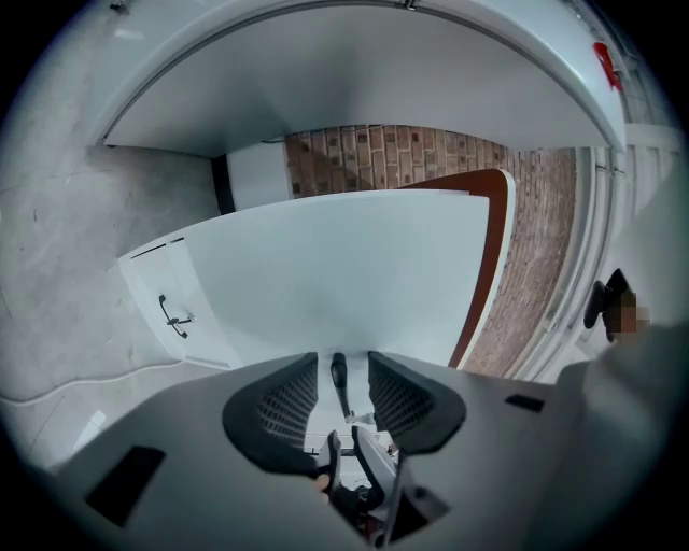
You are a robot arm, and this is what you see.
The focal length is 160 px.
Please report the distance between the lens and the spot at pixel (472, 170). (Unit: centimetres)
59.2 cm
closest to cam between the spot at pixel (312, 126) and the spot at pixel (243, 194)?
the spot at pixel (312, 126)
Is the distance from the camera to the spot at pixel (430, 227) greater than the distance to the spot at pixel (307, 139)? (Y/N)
N
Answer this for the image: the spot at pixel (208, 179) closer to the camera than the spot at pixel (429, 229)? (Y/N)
N
